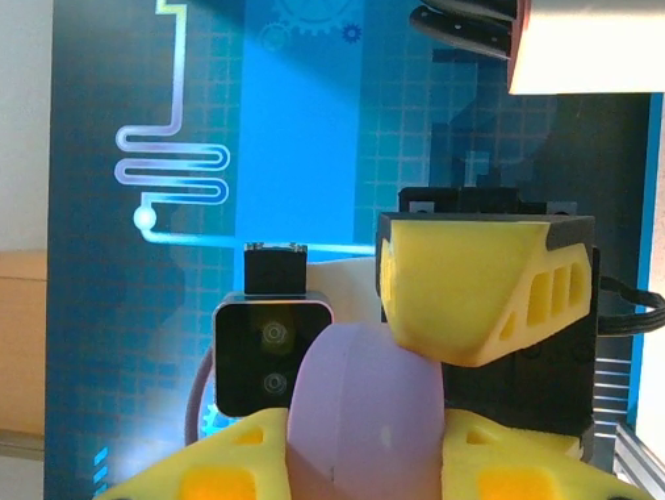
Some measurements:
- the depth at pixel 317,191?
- approximately 31.5 inches
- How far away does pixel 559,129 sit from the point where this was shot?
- approximately 28.5 inches
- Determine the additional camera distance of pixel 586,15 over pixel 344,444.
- approximately 15.3 inches
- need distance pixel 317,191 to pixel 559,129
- approximately 14.5 inches
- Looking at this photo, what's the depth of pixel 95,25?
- approximately 34.4 inches
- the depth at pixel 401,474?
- approximately 3.0 inches
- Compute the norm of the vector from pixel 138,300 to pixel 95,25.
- approximately 18.2 inches
